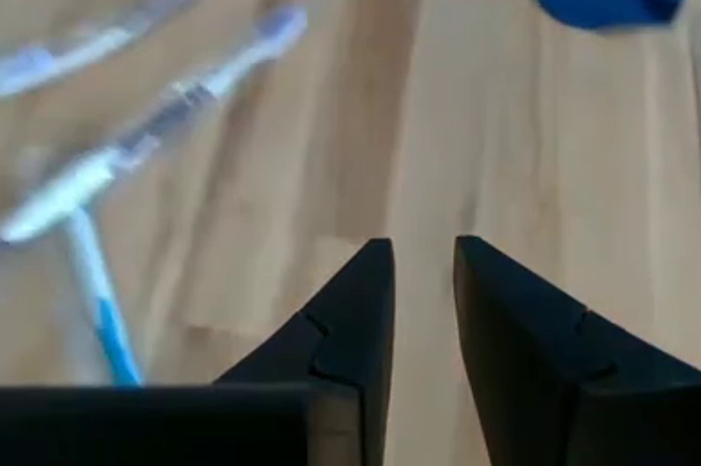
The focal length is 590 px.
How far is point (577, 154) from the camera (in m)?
0.308
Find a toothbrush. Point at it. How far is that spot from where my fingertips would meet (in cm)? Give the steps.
Where the fingertips would meet: pixel (434, 257), depth ≈ 10.9 cm
Toothbrush: pixel (82, 181), depth ≈ 26.8 cm
Forward = object depth - fingertip depth = 26.8 - 10.9 = 15.9 cm
Right of the fingertips ≈ -14.6 cm
Down from the fingertips ≈ -0.7 cm
Total distance = √(forward² + right² + down²) = √(15.9² + (-14.6)² + (-0.7)²) = 21.6 cm
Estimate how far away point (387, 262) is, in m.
0.090
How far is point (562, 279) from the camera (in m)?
0.281
